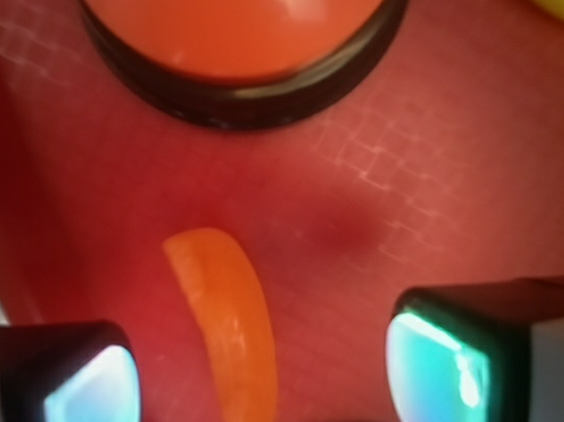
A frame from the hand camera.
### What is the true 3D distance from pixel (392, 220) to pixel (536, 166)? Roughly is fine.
49 mm.

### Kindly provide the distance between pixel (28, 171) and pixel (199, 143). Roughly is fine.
52 mm.

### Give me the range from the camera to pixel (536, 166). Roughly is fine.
105 mm.

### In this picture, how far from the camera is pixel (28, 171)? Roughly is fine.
95 mm.

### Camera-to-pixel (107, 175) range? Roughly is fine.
97 mm.

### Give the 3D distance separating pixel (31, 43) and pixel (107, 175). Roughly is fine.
44 mm.

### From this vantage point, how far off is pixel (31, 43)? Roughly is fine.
90 mm.

